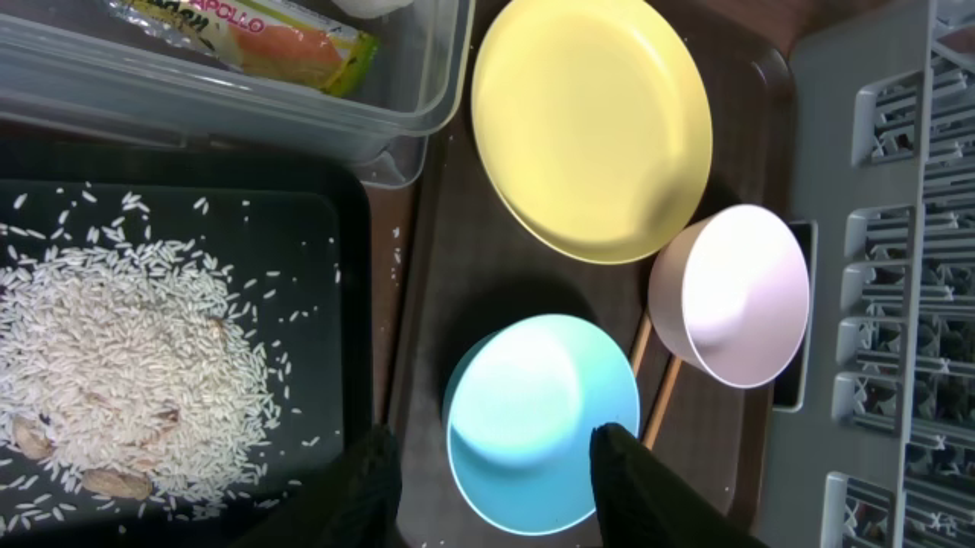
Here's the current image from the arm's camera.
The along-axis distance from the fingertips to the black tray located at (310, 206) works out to 18.5 cm.
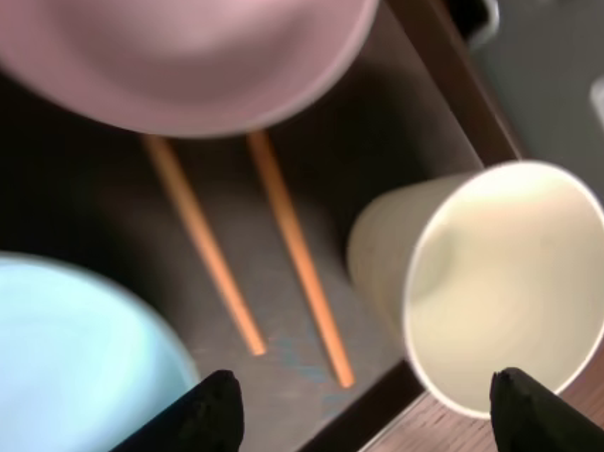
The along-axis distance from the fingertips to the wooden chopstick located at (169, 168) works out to 9.5 cm.
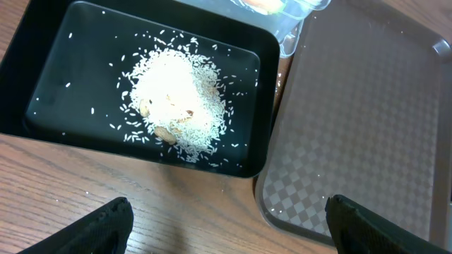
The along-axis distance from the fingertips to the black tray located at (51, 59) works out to 19.2 cm.
